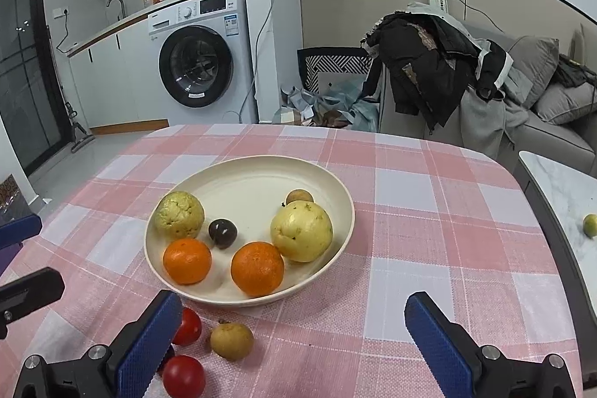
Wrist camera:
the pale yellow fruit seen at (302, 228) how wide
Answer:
4.3 centimetres
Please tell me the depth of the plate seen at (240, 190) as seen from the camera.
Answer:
29.2 centimetres
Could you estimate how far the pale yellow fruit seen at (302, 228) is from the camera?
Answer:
18.6 centimetres
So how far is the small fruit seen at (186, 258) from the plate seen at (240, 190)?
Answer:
12.1 centimetres
